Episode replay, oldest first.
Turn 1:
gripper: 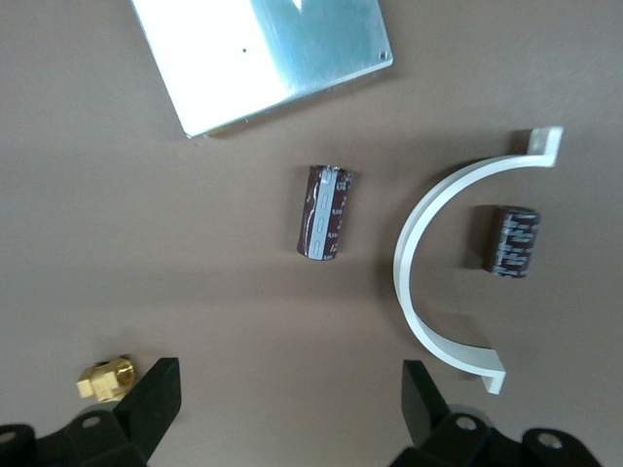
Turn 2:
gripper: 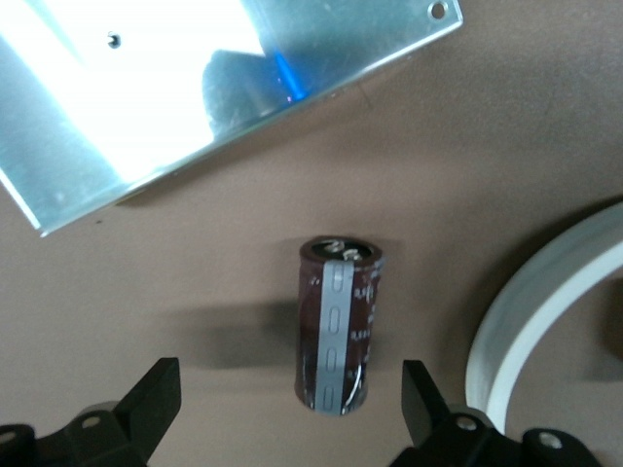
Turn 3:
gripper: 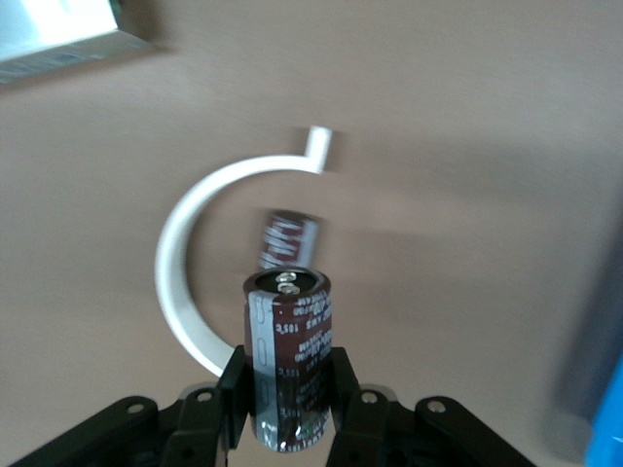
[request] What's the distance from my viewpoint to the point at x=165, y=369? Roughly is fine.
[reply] 29 cm.
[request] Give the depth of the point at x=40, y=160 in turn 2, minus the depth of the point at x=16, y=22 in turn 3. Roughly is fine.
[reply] -8 cm.
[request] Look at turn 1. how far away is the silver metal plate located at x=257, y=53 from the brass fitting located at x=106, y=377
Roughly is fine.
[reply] 27 cm.
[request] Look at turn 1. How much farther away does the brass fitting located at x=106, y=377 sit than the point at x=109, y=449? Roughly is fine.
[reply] 21 cm.
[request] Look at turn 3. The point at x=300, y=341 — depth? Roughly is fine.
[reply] 12 cm.
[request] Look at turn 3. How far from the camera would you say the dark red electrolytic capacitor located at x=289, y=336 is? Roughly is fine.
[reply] 12 cm.
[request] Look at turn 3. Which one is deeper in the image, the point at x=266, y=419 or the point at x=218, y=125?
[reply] The point at x=218, y=125.
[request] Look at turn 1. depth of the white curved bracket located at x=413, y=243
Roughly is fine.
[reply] 26 cm.
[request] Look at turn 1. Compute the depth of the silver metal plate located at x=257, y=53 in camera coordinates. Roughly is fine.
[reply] 21 cm.
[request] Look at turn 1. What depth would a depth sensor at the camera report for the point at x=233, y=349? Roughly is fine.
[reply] 31 cm.
